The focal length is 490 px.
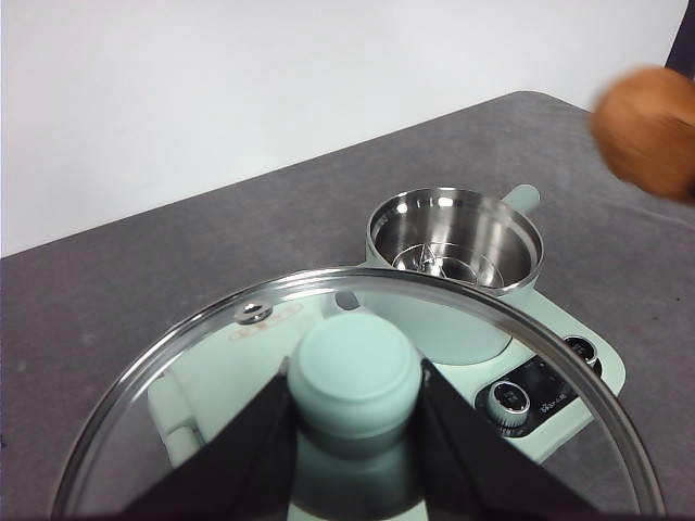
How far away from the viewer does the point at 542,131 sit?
2.986ft

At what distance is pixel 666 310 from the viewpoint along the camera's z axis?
22.69 inches

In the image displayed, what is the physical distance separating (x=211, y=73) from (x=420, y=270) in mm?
399

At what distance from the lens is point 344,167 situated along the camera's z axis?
809 mm

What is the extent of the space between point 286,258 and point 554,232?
0.371m

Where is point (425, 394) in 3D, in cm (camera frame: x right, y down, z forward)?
(1.4, 2.7, 10.1)

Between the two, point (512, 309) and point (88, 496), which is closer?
point (88, 496)

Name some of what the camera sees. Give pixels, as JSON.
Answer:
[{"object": "glass lid", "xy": [217, 391]}]

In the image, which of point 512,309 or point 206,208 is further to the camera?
point 206,208

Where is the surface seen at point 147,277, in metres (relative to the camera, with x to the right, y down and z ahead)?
(-0.255, 0.020, 0.606)

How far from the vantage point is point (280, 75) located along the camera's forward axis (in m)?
0.719

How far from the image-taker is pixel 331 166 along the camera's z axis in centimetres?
80.9

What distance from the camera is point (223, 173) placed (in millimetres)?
751

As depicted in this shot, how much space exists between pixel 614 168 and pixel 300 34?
564 mm

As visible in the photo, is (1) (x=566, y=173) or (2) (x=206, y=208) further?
(1) (x=566, y=173)

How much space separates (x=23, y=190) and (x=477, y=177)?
2.069ft

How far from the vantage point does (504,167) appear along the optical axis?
0.814m

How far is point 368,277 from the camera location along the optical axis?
204mm
